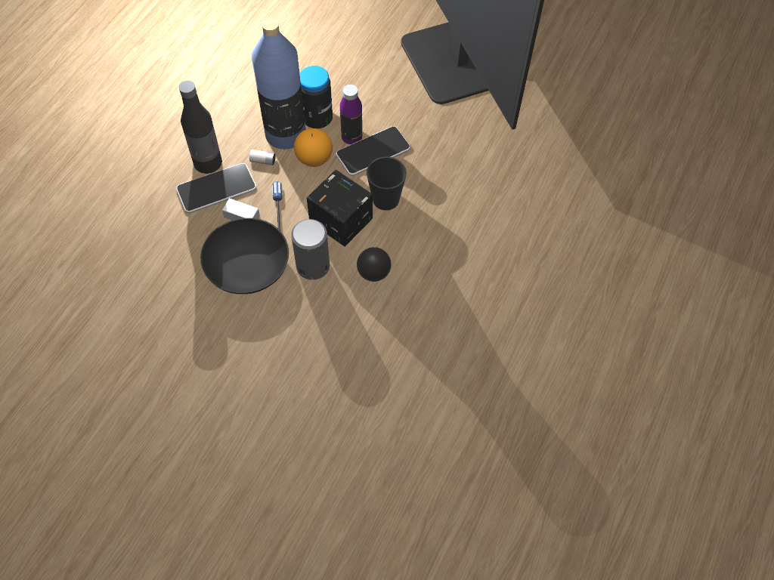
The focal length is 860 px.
(1) Tell me if the jar at (316, 97) is nearer to the camera than 1 meter. True or false?
Solution: False.
(2) is the camera less than 0.77 meters away from the screwdriver at (277, 197)
True or false?
Solution: False.
(3) Looking at this photo, what's the depth of the cup at (386, 177)?
Solution: 1.75 meters.
(4) Give me the range from the camera to the surface at (245, 57).
Solution: 1.95 meters.
(5) What's the z-distance of the surface at (363, 542) from the camera?
Solution: 1.43 meters.
(6) depth from camera for the phone at (373, 149)
Solution: 1.82 meters.
(7) 4 meters: is the surface at (359, 19) farther than that from the camera? True or false?
Solution: False.
(8) Compute the depth of the surface at (400, 394) in camera coordinates.
Solution: 1.56 meters.
